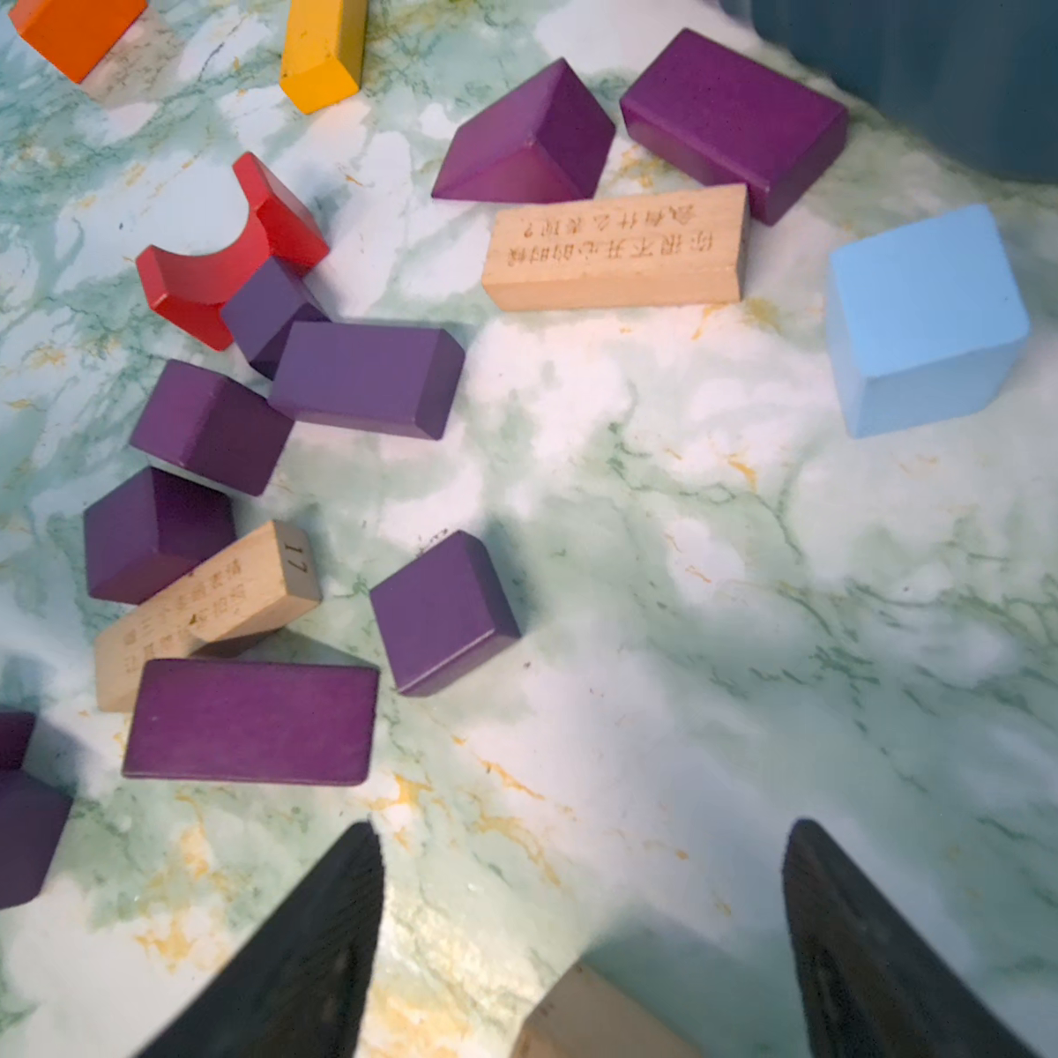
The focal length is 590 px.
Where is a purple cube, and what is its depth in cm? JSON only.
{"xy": [724, 115], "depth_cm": 16.4}
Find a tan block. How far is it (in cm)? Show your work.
Pixel: (248, 589)
Opposite edges: (96, 678), (310, 554)
Span in pixels = √((310 - 96)² + (678 - 554)²) = 247 px
True span ≈ 7.7 cm
Depth = focal length · true span / span in pixels = 590 · 7.7 / 247 = 18.4 cm
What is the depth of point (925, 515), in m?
0.134
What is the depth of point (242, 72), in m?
0.275
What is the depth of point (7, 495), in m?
0.249
